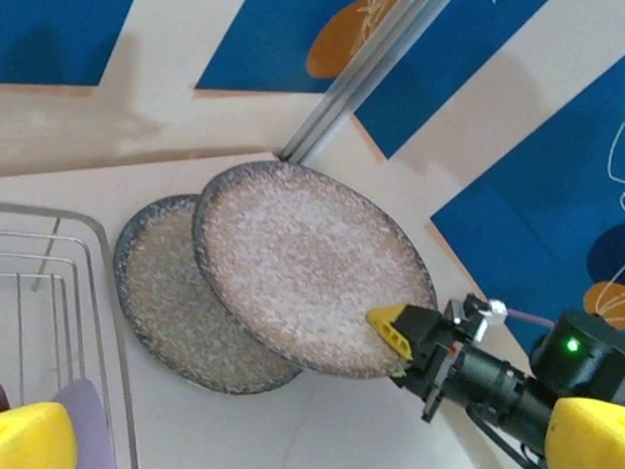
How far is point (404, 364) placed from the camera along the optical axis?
493 mm

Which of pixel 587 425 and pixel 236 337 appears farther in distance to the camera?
pixel 236 337

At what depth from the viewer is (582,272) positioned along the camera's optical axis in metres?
0.67

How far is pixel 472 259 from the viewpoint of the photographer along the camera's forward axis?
76.2 cm

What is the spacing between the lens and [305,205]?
61.0cm

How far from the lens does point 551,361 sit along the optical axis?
43.9 cm

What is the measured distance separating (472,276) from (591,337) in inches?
13.62

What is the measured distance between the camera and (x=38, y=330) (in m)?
0.49

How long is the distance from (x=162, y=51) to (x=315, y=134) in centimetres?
35.6

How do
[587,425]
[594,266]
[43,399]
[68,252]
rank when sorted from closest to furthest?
[587,425], [43,399], [68,252], [594,266]

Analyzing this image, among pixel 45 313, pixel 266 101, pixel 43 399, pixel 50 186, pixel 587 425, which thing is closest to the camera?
pixel 587 425

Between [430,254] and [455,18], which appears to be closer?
[455,18]

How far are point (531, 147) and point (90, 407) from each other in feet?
1.95

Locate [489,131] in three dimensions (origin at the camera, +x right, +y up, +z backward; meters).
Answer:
(0.237, 0.138, -0.713)

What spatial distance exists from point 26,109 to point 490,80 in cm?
55.8

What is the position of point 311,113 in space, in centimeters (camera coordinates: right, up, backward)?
(-0.1, 19.6, -86.0)

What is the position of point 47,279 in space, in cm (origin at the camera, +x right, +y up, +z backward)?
(-26.6, -4.5, -52.5)

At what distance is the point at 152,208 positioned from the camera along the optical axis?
2.091 ft

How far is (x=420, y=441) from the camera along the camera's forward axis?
27.67 inches

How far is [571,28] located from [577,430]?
663mm

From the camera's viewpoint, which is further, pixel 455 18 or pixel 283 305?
pixel 455 18

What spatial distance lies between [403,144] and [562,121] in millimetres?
225

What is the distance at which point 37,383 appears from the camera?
0.46 m
